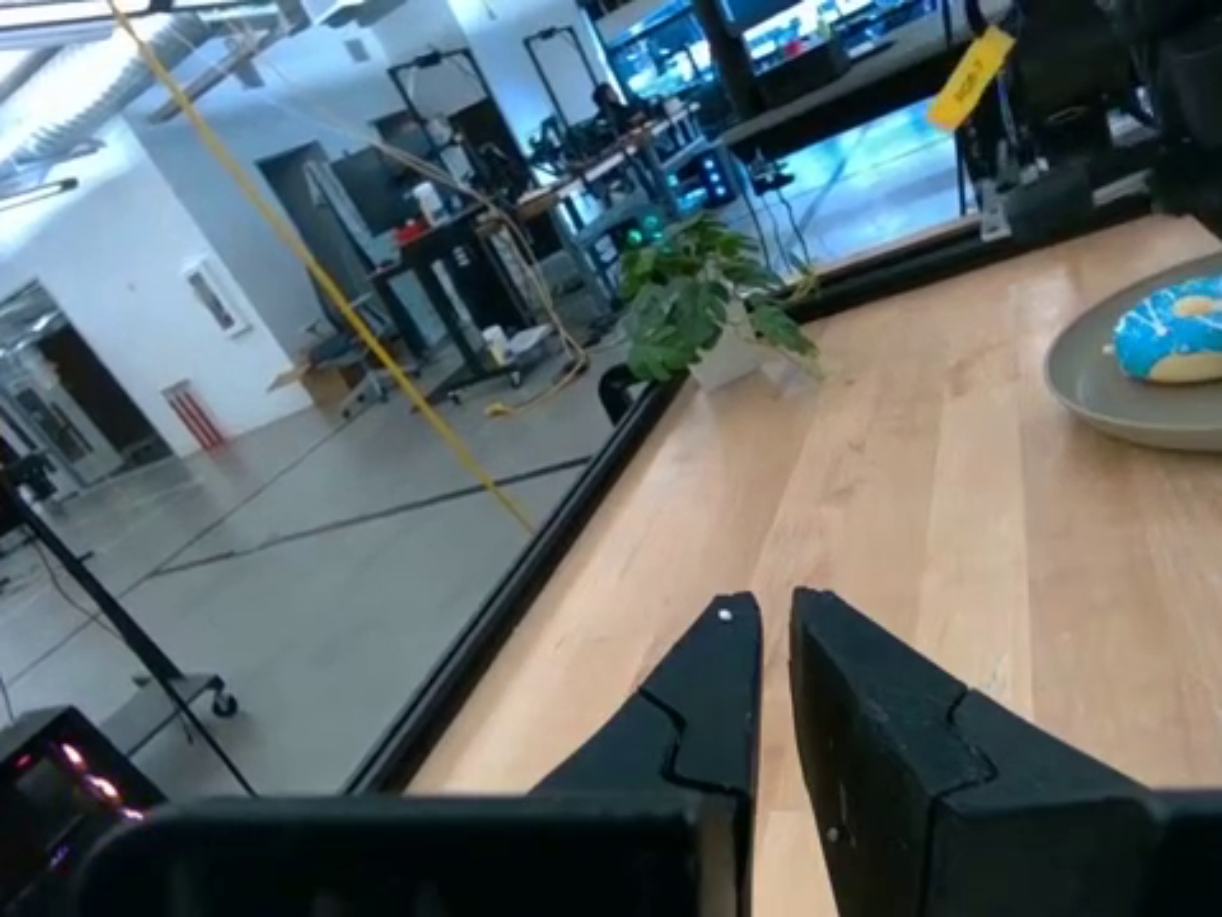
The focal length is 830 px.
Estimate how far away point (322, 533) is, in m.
3.75
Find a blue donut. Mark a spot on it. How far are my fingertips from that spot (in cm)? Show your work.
Where the fingertips would meet: at (765, 610), depth ≈ 11.0 cm
Blue donut: at (1195, 324), depth ≈ 39.7 cm
Ahead = object depth - fingertip depth = 39.7 - 11.0 = 28.7 cm
Right of the fingertips ≈ 23.6 cm
Down from the fingertips ≈ -8.8 cm
Total distance = sqrt(ahead^2 + right^2 + down^2) = sqrt(28.7^2 + 23.6^2 + (-8.8)^2) = 38.2 cm
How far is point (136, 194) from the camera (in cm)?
486.9
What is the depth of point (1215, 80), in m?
0.25
